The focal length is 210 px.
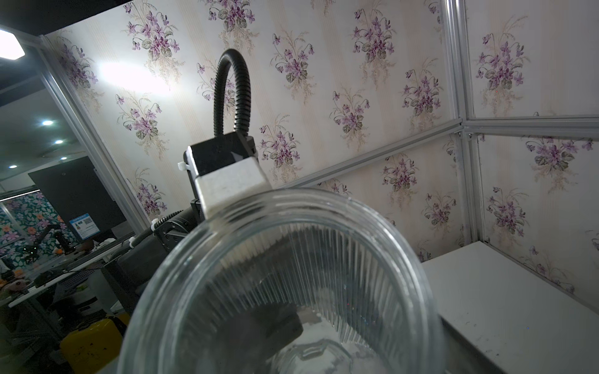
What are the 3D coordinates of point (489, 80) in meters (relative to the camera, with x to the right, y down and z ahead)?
(0.485, -0.252, 0.540)

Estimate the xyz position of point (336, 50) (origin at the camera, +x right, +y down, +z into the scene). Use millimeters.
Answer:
(95, -342, 569)

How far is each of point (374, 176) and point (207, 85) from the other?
0.547 metres

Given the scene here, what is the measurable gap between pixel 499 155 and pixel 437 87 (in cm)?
24.9

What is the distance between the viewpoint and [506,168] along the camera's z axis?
57.8cm

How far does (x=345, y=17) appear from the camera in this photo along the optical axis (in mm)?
549

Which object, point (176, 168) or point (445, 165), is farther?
point (445, 165)

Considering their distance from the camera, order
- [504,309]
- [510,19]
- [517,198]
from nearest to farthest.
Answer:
[510,19] < [504,309] < [517,198]

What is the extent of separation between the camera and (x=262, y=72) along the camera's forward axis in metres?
0.571

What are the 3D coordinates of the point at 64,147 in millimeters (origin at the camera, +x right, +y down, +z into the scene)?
(-683, -102, 602)

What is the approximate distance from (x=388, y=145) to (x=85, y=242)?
101.3cm

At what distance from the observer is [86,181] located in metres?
0.650

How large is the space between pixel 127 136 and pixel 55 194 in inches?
11.49

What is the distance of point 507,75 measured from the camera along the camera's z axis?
0.499m

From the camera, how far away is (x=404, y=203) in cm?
70.8

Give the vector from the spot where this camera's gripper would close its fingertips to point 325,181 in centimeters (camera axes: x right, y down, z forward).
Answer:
(7.6, -6.2, 57.1)

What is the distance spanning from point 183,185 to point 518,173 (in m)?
0.936

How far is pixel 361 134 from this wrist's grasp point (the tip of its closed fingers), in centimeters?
60.0

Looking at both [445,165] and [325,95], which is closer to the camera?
[325,95]

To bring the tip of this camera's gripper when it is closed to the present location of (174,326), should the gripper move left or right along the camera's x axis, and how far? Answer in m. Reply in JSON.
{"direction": "left", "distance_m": 0.045}

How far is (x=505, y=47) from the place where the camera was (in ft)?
1.595

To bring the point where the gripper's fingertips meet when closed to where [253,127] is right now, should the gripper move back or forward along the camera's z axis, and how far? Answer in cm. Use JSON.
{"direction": "forward", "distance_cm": 51.3}

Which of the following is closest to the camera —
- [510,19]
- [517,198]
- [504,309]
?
[510,19]

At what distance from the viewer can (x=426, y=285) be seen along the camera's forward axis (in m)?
0.073

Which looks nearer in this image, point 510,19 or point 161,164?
point 510,19

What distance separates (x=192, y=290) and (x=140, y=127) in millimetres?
692

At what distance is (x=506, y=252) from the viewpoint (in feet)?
2.139
